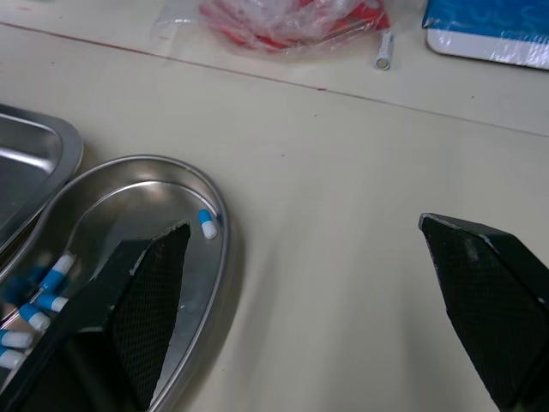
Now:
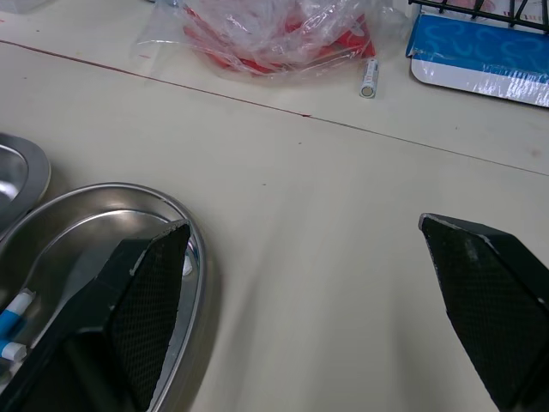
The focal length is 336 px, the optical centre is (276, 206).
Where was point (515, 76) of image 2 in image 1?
[536, 42]
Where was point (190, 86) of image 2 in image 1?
[208, 64]
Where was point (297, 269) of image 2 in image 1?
[315, 232]
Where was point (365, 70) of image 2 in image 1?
[380, 43]
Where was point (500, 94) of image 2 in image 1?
[519, 61]
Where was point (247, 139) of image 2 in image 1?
[264, 113]
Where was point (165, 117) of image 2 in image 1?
[186, 95]
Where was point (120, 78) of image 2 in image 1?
[141, 59]
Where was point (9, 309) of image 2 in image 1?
[54, 269]
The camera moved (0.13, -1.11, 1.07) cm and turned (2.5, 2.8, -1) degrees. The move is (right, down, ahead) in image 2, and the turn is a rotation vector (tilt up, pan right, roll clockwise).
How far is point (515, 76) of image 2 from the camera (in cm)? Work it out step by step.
Match in image 1: (536, 42)
Lens distortion: small
With the camera's turn undone = (536, 42) rotated by (-2.5, -2.8, 1) degrees = (509, 69)
Shift in y = 69 - 76 = -7 px, too small to triangulate
Depth by eye ≈ 29.2 cm
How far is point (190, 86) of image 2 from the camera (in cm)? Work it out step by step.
Match in image 1: (208, 64)
Lens distortion: small
With the camera's turn undone = (208, 64) rotated by (-2.5, -2.8, 1) degrees = (194, 78)
Shift in y = 78 - 86 = -8 px, too small to triangulate
Depth by eye ≈ 30.4 cm
